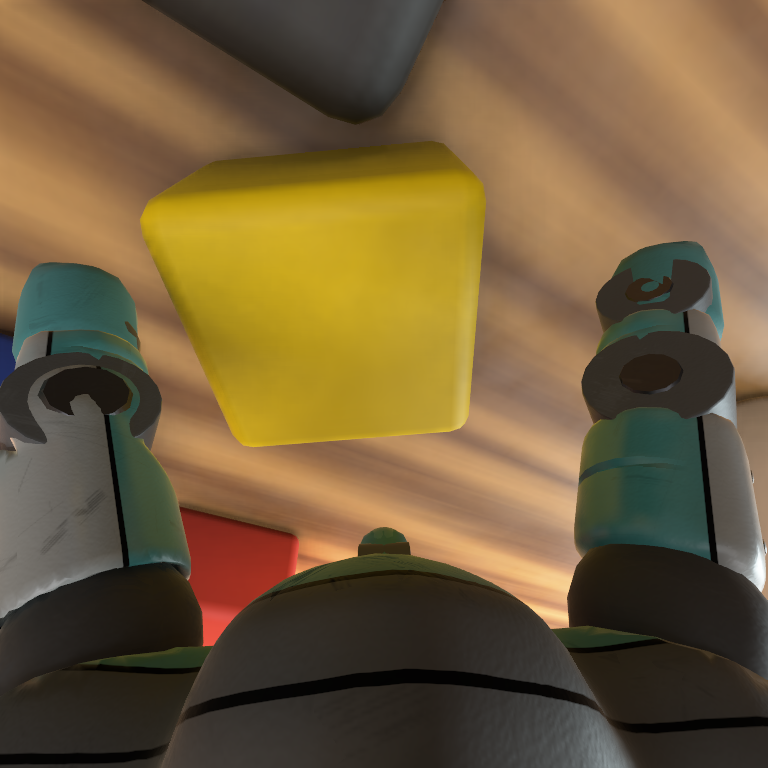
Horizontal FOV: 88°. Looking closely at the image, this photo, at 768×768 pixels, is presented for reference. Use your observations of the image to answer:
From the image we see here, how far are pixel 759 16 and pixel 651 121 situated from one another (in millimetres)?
33

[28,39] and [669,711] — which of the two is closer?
[669,711]

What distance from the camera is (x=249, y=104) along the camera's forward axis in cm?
12.4

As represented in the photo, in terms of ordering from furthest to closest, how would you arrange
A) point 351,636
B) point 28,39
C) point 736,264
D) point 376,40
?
1. point 736,264
2. point 28,39
3. point 376,40
4. point 351,636

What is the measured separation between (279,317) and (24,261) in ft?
0.40

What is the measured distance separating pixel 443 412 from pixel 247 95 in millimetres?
117

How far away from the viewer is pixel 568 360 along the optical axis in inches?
7.55

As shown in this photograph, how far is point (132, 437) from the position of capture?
0.07 meters

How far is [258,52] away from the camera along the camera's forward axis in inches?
3.67

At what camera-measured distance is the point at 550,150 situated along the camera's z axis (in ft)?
0.44

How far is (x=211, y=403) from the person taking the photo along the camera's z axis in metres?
0.20

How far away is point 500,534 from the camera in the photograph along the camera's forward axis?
0.949 ft

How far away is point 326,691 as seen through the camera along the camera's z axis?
0.03m

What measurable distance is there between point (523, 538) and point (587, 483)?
10.12 inches

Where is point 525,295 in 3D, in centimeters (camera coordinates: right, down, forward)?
(6.0, -3.8, 16.9)

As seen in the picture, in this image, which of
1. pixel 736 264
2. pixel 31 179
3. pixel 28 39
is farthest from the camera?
pixel 736 264

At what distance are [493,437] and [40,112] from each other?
0.23 metres

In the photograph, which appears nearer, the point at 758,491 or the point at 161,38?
the point at 161,38

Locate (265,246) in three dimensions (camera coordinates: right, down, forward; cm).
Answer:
(-2.8, -3.3, 9.4)

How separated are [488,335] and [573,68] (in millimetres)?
96

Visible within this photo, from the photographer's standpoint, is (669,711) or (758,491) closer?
(669,711)

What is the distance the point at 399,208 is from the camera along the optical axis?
91 mm

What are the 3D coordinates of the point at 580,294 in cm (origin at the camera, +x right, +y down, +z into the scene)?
(8.4, -3.8, 17.0)
